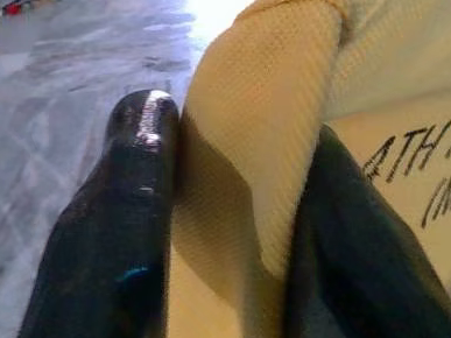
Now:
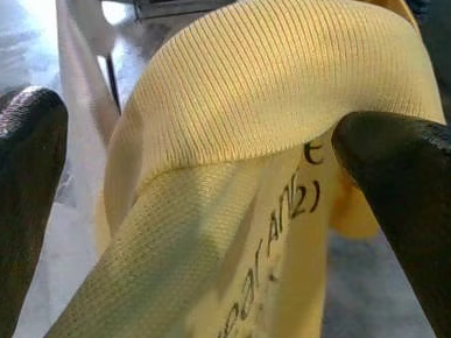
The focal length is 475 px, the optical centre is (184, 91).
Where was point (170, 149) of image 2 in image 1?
moved
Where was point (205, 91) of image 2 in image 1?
moved
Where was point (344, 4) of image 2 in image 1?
moved
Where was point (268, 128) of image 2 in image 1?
moved
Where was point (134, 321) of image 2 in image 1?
moved
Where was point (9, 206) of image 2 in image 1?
on the gripper
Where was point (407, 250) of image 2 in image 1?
on the gripper
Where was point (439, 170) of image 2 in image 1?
on the gripper
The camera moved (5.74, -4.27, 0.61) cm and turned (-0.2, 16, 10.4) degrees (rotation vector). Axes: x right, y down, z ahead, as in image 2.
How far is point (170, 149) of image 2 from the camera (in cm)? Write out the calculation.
Same point in image 1: it moved, so can't triangulate
Estimated depth ≈ 9.3 cm
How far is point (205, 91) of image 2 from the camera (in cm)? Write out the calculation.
Same point in image 1: it moved, so can't triangulate
Estimated depth ≈ 9.3 cm
